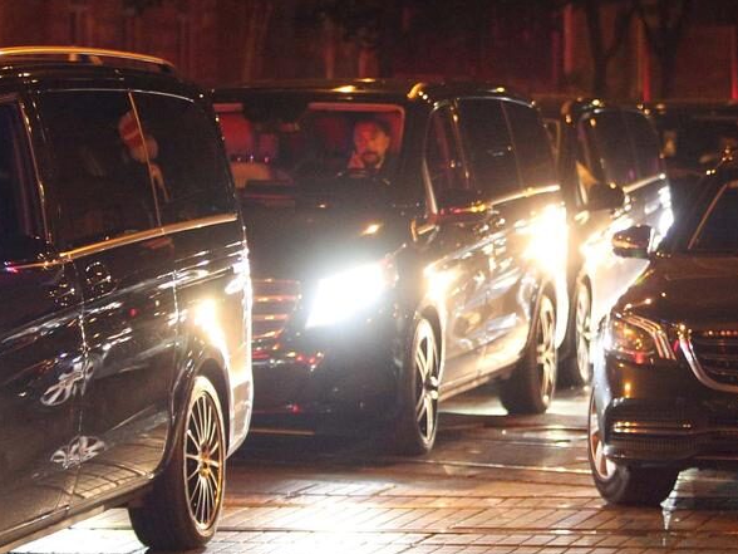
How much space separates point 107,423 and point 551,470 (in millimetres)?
4383

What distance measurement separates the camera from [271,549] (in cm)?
1231

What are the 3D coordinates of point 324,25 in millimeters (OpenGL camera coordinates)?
(-601, 3397, -41810)

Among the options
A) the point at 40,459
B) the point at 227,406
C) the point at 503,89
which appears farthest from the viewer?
the point at 503,89

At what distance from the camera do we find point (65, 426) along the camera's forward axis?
10816 mm

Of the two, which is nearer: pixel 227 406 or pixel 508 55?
pixel 227 406

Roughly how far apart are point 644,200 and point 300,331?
7462 millimetres

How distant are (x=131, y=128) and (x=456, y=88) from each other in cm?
546

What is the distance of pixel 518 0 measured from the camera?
41257mm

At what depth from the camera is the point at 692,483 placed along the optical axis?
1449 cm

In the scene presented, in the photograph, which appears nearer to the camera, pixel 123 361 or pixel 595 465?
pixel 123 361

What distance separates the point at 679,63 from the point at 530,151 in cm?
4977

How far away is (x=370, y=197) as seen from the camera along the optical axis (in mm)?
16097

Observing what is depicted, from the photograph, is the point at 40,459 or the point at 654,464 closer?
the point at 40,459

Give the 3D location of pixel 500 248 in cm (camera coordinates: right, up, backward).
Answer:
(74, 16, -1738)

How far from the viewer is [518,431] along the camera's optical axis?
17189 mm

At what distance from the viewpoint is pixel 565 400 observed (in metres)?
19.2

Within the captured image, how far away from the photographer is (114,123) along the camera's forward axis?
1181 centimetres

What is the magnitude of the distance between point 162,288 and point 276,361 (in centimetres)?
357

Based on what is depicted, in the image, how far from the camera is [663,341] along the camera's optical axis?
515 inches

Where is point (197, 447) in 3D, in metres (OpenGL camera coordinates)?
(-0.68, -0.68, -12.29)

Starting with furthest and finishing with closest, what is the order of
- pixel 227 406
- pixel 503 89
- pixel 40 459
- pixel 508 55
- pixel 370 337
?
pixel 508 55 > pixel 503 89 > pixel 370 337 > pixel 227 406 > pixel 40 459

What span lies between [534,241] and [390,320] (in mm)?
2915
